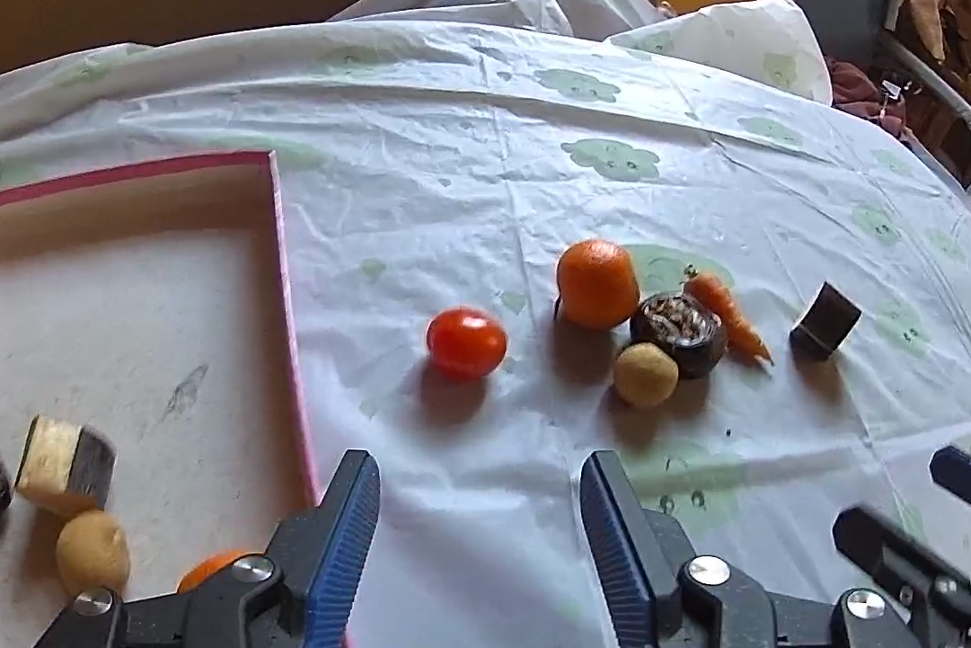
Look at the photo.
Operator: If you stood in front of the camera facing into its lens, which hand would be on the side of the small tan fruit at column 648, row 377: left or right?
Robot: left
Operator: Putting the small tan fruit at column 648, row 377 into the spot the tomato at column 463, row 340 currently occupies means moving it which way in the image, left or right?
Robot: left
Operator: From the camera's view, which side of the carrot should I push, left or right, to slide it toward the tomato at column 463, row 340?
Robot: right
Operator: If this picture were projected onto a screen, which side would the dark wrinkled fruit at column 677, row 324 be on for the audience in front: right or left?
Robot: right
